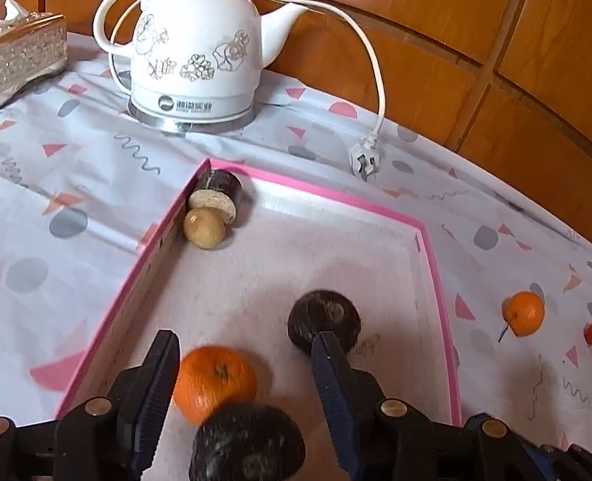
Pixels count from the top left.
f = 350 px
depth reading for the tan fruit located at x=205, y=231:
22.6 cm
camera range to the dark wrinkled fruit located at x=247, y=449:
12.0 cm
the tissue box located at x=6, y=61 / the tan fruit located at x=205, y=231 distance:
38.0 cm
more remote of the point at x=405, y=197 and the white kettle located at x=201, y=47:
the point at x=405, y=197
the tissue box located at x=6, y=61 camera range:
29.0 cm
